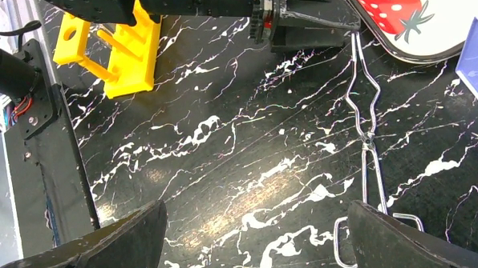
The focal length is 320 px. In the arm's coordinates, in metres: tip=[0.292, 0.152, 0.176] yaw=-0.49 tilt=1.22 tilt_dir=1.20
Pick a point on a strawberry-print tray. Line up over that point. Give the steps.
Strawberry-print tray: pixel (419, 16)
Going straight down, the gripper lands at: (315, 241)
Gap right in the image ≈ 0.124 m
Gap up in the image ≈ 0.218 m
Image right, in the arm's axes = (cos(yaw), sin(yaw)) = (cos(-0.49), sin(-0.49)) = (0.882, -0.471)
Image up, in the arm's axes = (-sin(yaw), cos(yaw)) = (0.471, 0.882)
Move = gap right * image right + gap up * image up = 0.124 * (0.882, -0.471) + 0.218 * (0.471, 0.882) = (0.212, 0.134) m
New position = tip + move = (0.292, 0.152) + (0.212, 0.134) = (0.504, 0.286) m
Distance to move = sqrt(0.212^2 + 0.134^2) = 0.251 m
Lined up before the move (within 0.02 m)? 0.251 >= 0.02, so no
